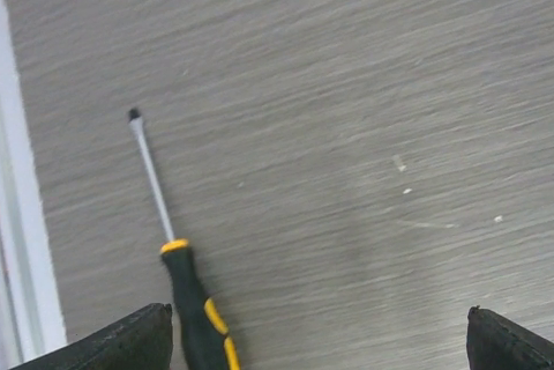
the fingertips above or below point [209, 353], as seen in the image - Above.
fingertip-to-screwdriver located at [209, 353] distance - 16.1 cm.
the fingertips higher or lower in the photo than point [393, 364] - Higher.
